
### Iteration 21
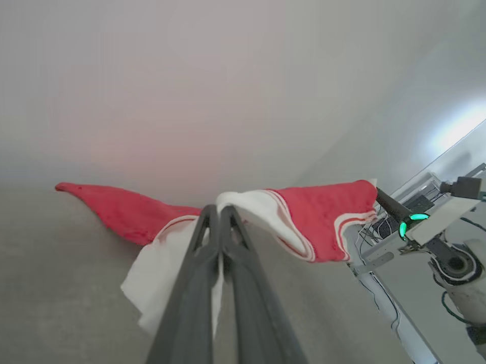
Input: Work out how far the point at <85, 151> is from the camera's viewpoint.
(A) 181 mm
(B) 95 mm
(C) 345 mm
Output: C
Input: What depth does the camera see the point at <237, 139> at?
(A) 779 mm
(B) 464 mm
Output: B
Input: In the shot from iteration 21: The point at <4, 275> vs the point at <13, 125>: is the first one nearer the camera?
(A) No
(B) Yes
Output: B
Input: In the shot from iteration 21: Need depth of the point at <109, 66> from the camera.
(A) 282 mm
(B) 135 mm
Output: A

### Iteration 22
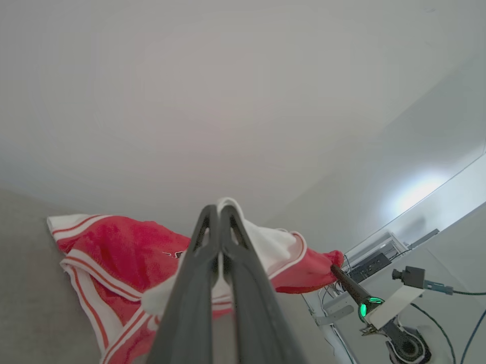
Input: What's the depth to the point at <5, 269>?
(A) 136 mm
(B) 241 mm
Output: B
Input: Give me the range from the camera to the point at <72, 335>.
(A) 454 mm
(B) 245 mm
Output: B
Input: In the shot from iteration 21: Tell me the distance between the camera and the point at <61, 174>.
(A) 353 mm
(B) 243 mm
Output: A
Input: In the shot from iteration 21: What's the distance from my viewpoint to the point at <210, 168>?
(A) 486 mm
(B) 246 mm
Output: A
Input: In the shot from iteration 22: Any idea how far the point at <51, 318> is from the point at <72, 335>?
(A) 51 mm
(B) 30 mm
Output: B
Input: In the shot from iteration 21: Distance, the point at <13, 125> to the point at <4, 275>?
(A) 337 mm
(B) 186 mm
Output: B
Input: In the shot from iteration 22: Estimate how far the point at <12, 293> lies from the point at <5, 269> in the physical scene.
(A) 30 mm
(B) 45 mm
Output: A
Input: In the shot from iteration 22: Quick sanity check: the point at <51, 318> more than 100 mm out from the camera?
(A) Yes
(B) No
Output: A
